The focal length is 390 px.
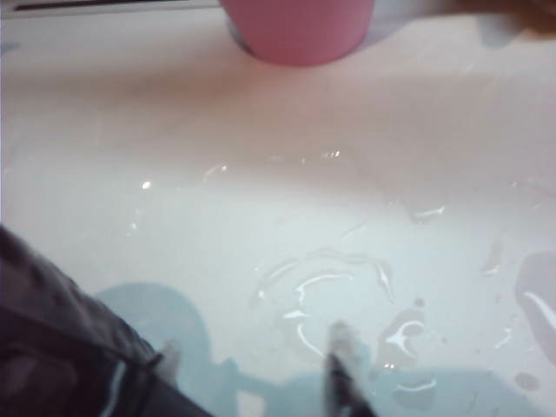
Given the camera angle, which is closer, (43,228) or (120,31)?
(43,228)

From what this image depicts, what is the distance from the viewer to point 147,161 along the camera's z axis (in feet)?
0.741

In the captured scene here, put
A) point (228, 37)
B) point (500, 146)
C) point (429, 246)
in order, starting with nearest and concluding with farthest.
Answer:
point (429, 246) → point (500, 146) → point (228, 37)

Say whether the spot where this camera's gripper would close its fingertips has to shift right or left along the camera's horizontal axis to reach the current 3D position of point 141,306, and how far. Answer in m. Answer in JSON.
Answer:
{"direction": "left", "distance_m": 0.050}

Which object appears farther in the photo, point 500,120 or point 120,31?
point 120,31

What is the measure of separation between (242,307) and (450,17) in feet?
0.728

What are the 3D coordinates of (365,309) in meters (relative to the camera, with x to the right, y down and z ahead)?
(0.029, 0.037, 0.141)

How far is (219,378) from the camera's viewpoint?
0.451ft

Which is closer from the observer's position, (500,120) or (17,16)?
(500,120)

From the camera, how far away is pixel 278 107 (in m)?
0.231

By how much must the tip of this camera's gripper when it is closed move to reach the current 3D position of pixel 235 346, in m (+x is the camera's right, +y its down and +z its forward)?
(-0.008, 0.013, 0.048)

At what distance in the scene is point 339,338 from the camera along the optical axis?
0.137 m

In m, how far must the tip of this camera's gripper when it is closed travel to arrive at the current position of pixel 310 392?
0.043

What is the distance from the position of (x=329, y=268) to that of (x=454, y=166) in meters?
0.073

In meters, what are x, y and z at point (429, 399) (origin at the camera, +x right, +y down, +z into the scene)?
(0.044, 0.058, 0.119)

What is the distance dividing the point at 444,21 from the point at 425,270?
0.181 metres

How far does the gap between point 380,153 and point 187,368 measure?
0.126 meters

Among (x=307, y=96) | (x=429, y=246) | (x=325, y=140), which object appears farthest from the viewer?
(x=307, y=96)

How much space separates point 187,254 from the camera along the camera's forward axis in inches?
6.93

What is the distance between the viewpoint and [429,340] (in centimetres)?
13.0

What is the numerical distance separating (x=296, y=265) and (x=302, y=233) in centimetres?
1.6

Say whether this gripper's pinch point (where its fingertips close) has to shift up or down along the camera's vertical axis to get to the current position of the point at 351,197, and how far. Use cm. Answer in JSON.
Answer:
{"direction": "up", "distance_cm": 4.1}

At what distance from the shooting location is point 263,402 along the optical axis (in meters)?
0.129

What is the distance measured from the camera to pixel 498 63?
21.1cm

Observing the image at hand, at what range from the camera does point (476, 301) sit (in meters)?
0.134

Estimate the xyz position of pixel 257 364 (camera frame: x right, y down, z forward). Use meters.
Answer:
(-0.009, 0.055, 0.138)

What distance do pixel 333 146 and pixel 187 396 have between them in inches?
5.07
